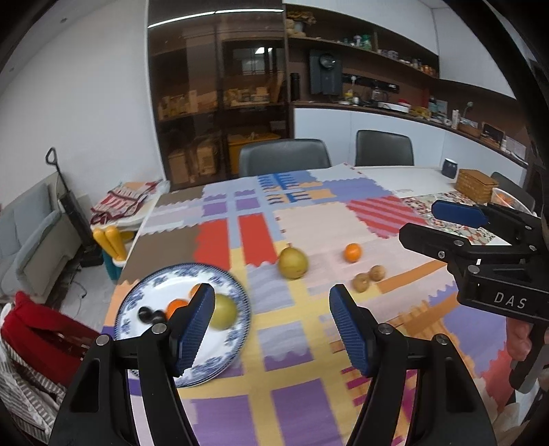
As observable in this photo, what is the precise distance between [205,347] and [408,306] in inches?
11.71

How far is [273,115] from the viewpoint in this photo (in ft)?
4.156

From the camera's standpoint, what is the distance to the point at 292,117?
1103 mm

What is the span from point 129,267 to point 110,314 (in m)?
0.122

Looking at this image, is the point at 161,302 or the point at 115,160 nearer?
the point at 161,302

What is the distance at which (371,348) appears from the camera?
0.065m

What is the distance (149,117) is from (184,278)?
4.808 feet

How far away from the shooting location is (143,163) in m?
1.361

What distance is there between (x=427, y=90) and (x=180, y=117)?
7.818 feet

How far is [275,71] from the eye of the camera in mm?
1029

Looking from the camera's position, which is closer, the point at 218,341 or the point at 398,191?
the point at 218,341

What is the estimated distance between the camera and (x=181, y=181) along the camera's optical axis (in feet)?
4.281

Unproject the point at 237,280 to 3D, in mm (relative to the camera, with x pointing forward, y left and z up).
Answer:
(316, 53, -72)

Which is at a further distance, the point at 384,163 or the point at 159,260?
the point at 384,163

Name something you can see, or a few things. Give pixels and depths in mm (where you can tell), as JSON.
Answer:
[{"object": "dark mug", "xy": [450, 168]}, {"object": "loose yellow pear", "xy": [292, 263], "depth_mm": 308}, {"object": "blue-and-white plate", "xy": [161, 281], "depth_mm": 319}, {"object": "wicker basket", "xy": [475, 185]}, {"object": "red garment", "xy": [34, 329]}]

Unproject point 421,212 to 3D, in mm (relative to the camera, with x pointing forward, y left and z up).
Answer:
(488, -425, 60)

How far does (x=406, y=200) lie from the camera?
54.3cm

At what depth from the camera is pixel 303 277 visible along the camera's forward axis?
33.4 centimetres
